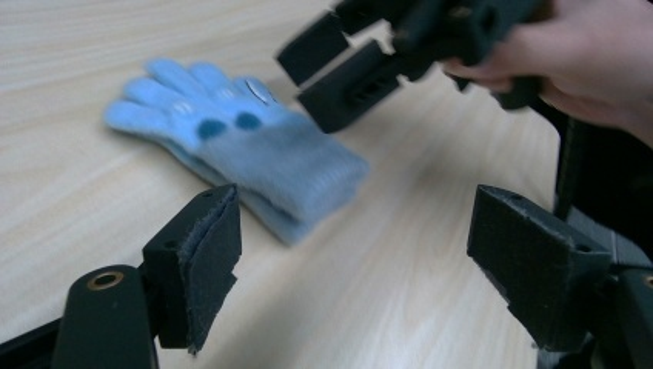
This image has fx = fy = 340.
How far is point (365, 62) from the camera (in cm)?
13.3
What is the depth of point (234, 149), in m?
0.16
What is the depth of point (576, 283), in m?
0.07
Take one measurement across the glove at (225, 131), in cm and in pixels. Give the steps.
Real size ≈ 13.3 cm
Edges: (142, 77), (339, 206)
Apparent size = sqrt((339 - 142)^2 + (206 - 77)^2) = 235 px
